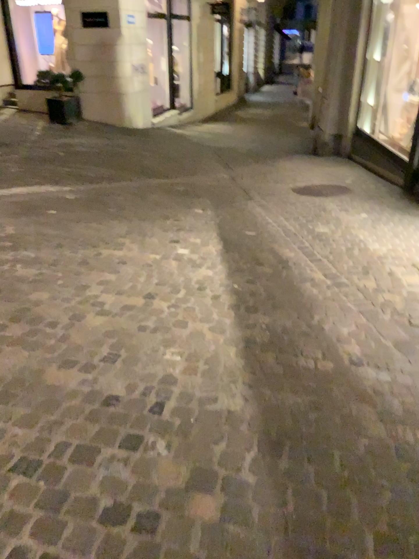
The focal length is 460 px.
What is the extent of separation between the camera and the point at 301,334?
8.41ft

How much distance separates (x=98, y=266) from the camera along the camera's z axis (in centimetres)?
341

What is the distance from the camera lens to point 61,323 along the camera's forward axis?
8.48 feet

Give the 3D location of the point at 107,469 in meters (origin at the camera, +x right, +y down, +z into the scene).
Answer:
(-0.35, 0.67, 1.60)

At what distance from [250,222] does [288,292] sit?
5.25 feet

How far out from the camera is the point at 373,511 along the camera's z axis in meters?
1.46

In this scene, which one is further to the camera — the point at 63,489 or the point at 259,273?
the point at 259,273

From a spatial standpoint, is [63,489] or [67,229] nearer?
[63,489]

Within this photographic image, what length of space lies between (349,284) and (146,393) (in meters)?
1.82

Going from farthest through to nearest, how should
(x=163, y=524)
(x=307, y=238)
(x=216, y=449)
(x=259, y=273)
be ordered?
(x=307, y=238) → (x=259, y=273) → (x=216, y=449) → (x=163, y=524)

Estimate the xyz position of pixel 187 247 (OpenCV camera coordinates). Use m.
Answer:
(-0.18, -0.22, 3.88)

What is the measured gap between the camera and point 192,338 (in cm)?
248

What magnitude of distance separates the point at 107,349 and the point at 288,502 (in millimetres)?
1203

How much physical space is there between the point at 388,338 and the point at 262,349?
0.73 metres

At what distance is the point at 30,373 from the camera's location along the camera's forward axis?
2131mm

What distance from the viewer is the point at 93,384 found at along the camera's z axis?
206 cm

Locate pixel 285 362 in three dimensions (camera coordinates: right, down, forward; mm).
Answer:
(380, 437, 2279)

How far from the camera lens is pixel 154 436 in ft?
5.75

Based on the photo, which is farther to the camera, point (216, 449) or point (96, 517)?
point (216, 449)

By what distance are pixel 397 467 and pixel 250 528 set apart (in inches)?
23.8

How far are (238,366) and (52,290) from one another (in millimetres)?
1425

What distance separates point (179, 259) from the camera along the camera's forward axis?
3.60 metres

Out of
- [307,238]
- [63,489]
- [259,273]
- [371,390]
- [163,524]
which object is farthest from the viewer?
[307,238]
